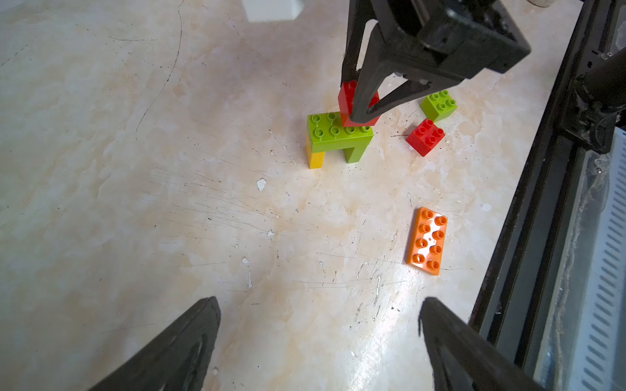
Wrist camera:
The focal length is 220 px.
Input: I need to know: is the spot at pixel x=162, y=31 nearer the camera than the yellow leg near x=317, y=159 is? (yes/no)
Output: no
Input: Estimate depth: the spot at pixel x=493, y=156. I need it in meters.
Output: 0.293 m
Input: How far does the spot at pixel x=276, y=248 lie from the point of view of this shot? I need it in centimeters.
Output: 23.2 cm
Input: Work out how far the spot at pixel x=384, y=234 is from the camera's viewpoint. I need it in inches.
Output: 9.7 in
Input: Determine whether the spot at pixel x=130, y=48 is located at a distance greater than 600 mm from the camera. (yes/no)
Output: no
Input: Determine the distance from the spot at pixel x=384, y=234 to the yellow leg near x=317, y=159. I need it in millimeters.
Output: 110 mm
